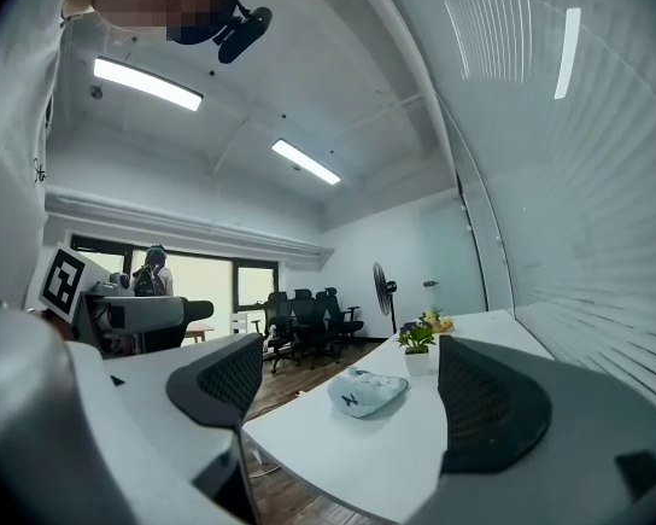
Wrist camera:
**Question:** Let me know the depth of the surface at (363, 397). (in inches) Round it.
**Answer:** It's roughly 12in from the lens.

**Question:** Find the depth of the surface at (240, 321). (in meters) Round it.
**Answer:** The surface at (240, 321) sits about 2.66m away.

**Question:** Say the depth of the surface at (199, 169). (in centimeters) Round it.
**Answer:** I'd estimate 241cm.

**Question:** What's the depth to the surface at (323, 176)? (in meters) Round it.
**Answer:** It's roughly 2.58m from the lens.

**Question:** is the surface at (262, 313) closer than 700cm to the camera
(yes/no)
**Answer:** Yes

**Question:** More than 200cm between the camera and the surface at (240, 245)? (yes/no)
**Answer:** Yes

